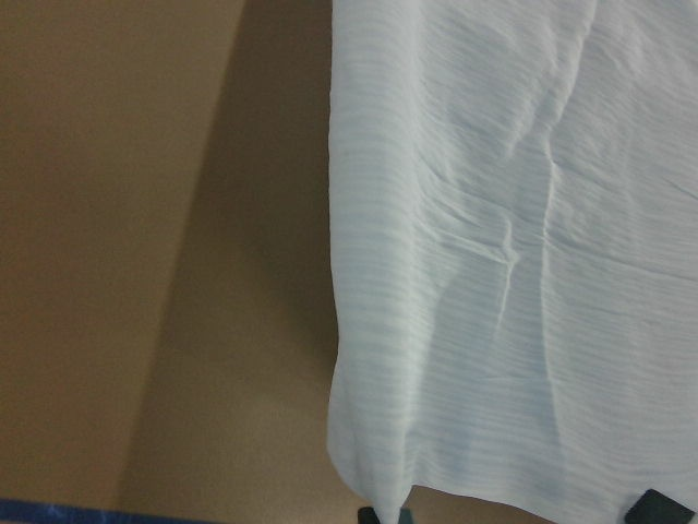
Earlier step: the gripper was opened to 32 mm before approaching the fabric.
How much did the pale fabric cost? The photo can't show what the fabric cost.
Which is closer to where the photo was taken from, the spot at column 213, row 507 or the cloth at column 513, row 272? The spot at column 213, row 507
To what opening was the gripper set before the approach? 32 mm
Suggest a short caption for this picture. Pale wrinkled fabric on a brown surface
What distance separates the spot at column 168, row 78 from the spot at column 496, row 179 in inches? 6.8 inches
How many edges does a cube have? A cube has twelve edges.
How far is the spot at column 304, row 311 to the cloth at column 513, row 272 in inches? 4.6 inches
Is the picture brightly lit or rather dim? It is rather dim, with soft shadows on the brown surface.
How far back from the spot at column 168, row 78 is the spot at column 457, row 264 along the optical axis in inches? 1.7 inches
